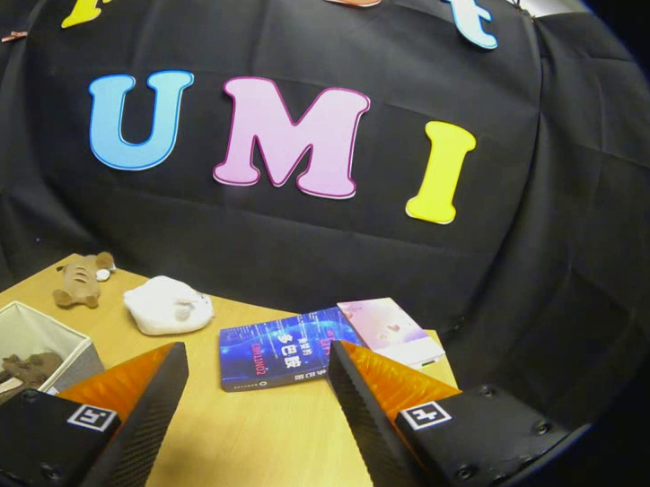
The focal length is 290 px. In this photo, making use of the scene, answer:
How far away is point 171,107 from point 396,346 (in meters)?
0.83

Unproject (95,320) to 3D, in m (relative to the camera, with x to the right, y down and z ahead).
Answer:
(-0.517, 0.221, 0.510)

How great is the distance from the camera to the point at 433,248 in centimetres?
83.6

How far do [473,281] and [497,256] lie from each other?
12.7 centimetres

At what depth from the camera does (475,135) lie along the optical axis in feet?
2.31

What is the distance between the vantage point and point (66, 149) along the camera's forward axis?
61.7 centimetres

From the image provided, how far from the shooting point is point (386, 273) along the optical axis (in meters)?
0.85

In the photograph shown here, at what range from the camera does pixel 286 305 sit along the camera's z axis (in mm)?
866

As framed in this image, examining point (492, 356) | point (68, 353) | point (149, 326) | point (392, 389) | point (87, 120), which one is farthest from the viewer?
point (492, 356)

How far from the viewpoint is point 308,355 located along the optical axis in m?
0.50

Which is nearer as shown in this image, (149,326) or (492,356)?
(149,326)

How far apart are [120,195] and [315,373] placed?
2.469 ft

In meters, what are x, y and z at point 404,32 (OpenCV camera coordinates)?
(0.257, -0.628, 0.572)

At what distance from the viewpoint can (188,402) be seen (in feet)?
1.33

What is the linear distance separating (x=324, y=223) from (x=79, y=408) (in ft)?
2.41

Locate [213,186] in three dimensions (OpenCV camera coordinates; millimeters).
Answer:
(-285, -168, 708)

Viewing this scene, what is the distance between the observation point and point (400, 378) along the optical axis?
111 mm

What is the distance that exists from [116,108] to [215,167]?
373 mm

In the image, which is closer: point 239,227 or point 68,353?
point 68,353

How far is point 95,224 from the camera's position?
74.3 centimetres

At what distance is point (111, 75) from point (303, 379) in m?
1.00

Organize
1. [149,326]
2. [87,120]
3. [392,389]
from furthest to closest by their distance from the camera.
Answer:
[87,120] > [149,326] > [392,389]

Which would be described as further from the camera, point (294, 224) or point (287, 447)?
point (294, 224)
